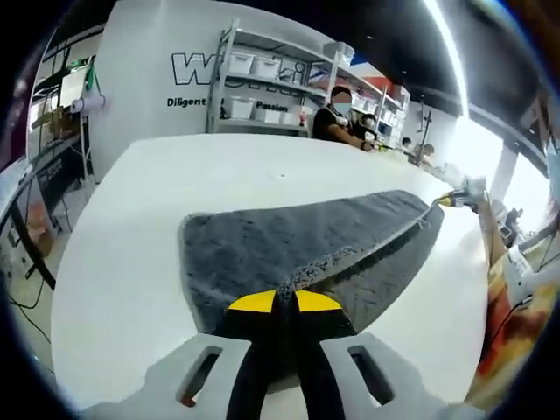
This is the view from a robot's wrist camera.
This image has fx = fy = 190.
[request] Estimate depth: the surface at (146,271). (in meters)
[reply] 0.16m.
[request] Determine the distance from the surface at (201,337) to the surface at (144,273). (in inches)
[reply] 6in.
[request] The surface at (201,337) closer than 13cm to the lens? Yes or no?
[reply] Yes.
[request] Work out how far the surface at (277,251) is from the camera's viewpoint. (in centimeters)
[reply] 24cm.
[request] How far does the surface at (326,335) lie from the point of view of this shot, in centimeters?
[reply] 7cm.
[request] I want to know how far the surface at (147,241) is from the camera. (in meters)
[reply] 0.20m.
